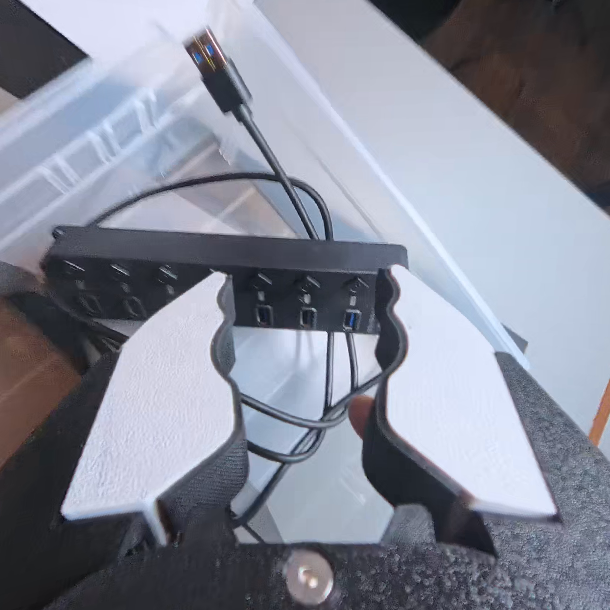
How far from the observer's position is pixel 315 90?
0.16m

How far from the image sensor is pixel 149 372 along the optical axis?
3.41 inches

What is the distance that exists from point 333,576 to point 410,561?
0.033 feet

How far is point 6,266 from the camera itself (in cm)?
18.0

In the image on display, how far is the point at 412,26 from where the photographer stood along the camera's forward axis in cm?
104.2

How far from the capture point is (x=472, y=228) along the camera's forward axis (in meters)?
0.30

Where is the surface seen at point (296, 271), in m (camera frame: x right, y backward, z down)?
(-0.004, -0.175, -0.015)

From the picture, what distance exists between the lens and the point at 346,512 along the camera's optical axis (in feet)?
0.87

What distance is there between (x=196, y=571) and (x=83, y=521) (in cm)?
2.2

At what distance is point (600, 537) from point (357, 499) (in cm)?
23.2

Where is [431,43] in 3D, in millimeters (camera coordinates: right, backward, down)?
(363, -1122, -750)

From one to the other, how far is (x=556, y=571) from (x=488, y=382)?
1.41 inches

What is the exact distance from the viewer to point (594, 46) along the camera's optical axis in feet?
4.24

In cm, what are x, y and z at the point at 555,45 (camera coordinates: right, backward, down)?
(80.4, -124.9, -83.1)

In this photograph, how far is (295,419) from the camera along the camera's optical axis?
0.651ft

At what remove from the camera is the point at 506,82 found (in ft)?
3.92
